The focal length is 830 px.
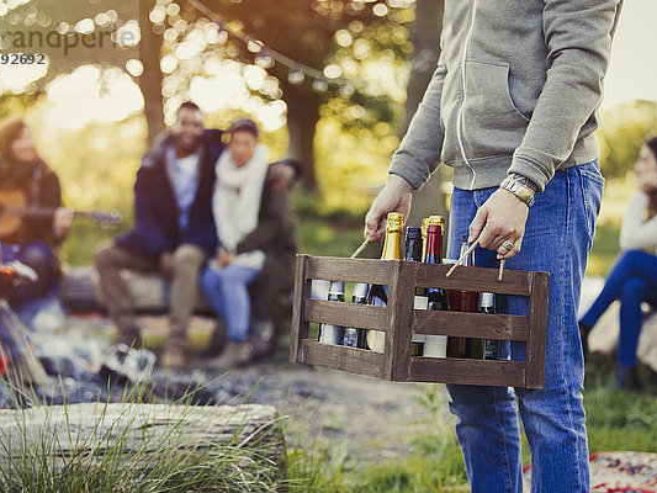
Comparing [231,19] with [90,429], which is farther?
[231,19]

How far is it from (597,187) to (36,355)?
324cm

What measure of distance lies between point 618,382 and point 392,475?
2.15 m

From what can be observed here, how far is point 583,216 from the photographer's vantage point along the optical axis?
1.82 meters

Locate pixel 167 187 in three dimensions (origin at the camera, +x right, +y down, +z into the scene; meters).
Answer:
(-1.13, -0.41, 5.82)

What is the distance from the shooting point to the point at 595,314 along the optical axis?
481cm

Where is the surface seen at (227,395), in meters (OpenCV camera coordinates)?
(-0.42, 0.62, 3.47)

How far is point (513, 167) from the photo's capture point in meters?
1.71

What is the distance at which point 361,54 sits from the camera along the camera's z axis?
9.64m

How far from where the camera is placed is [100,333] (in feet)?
23.4

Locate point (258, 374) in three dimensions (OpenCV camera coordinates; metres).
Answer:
(-0.46, 0.84, 5.45)

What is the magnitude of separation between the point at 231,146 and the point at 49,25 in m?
2.08

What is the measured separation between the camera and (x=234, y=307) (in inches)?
224

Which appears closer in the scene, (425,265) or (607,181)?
(425,265)

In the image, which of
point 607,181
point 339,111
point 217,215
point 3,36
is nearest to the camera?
point 3,36

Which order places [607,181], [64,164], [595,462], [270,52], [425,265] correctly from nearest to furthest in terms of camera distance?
[425,265] → [595,462] → [270,52] → [607,181] → [64,164]

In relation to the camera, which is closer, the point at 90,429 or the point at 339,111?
the point at 90,429

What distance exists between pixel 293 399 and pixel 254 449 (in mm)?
2542

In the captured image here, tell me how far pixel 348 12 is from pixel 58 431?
7.54m

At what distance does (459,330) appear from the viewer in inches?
67.2

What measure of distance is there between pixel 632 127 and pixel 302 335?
1045 cm

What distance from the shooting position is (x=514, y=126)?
185 centimetres

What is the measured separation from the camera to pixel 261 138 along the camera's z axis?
12095 millimetres
